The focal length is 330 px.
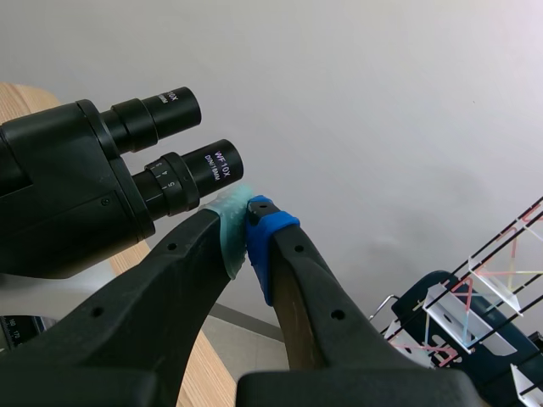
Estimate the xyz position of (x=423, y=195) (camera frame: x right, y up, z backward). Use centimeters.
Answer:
(49.5, 2.1, -111.5)

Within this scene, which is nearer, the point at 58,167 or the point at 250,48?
the point at 58,167

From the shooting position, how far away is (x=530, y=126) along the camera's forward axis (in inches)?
38.90

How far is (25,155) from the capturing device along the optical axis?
14.2 cm

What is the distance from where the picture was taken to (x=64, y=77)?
852mm

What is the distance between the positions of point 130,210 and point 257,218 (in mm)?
86

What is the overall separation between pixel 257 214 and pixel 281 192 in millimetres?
978

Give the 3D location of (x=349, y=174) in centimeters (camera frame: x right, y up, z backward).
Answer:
(23.1, 8.7, -105.5)

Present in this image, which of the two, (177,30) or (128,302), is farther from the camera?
(177,30)

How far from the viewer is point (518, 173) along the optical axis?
3.549 feet

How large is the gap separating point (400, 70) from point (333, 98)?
18.7cm

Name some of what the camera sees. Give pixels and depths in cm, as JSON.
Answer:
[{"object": "black housing", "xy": [59, 195], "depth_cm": 14.8}]

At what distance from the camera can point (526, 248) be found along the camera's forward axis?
42.14 inches

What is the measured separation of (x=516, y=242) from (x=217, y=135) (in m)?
0.97

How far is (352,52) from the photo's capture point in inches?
33.45

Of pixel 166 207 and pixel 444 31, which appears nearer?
pixel 166 207

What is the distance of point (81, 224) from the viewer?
6.03 inches

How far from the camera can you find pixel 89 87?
869 millimetres
